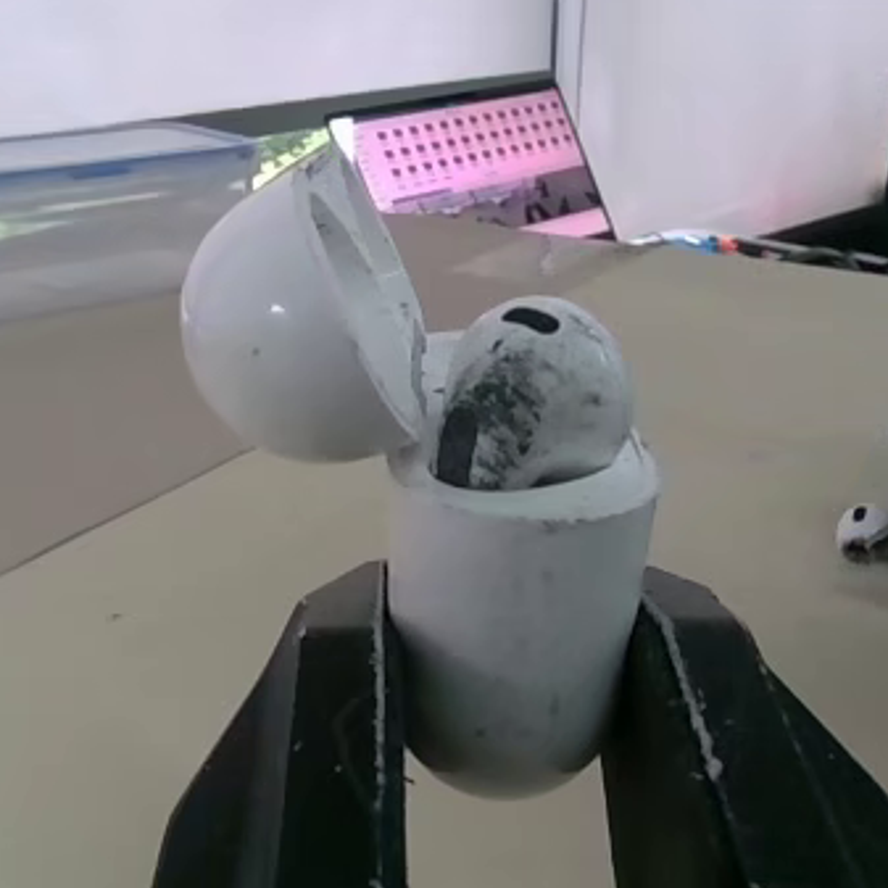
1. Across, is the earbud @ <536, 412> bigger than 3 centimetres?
no
